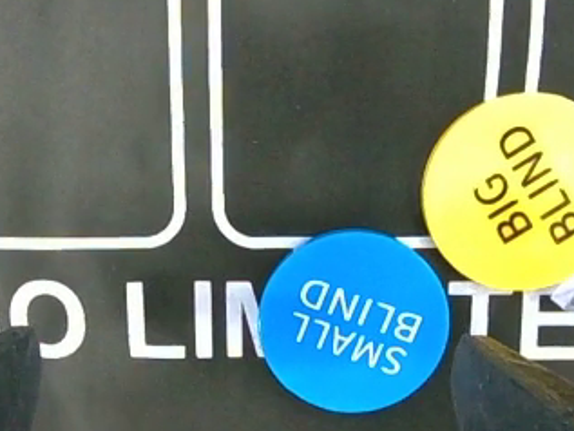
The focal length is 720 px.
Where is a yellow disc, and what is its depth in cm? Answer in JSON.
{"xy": [524, 185], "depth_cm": 17.7}
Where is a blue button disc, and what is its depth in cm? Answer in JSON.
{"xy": [355, 308], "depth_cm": 18.5}
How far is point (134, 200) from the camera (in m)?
0.19
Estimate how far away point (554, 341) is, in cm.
19.2
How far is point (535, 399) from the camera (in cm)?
10.6
